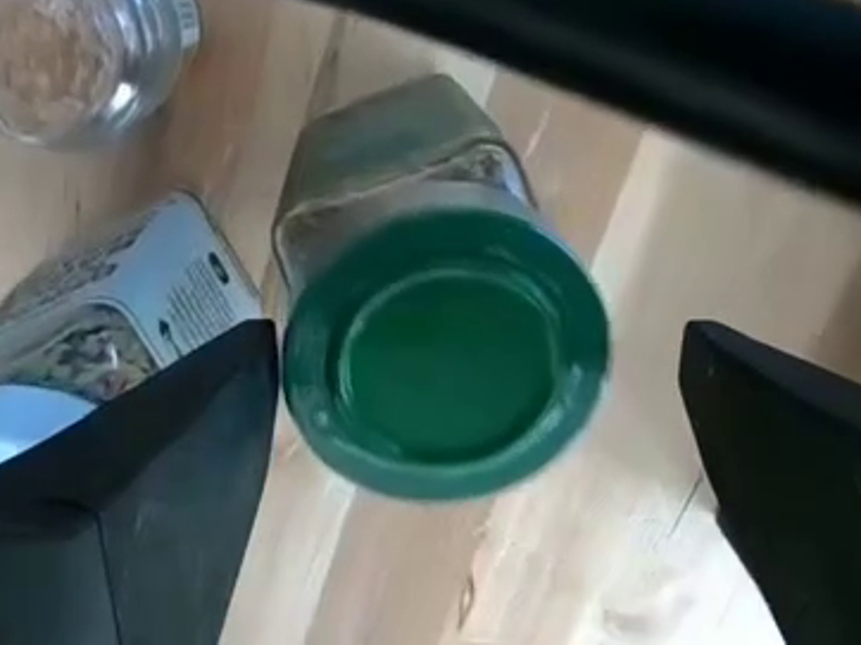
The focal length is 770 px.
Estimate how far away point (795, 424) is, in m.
0.079
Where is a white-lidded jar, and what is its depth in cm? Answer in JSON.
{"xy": [44, 382], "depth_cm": 11.6}
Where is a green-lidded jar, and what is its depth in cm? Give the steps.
Position in the image: (445, 348)
Endpoints: (283, 367), (555, 231)
Size in pixels = √((555 - 283)² + (367 - 231)²) = 304 px
Real size ≈ 4.2 cm
Depth = focal length × real size / size in pixels = 770 × 4.2 / 304 = 10.6 cm
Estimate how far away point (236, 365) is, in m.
0.089
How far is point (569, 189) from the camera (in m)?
0.212
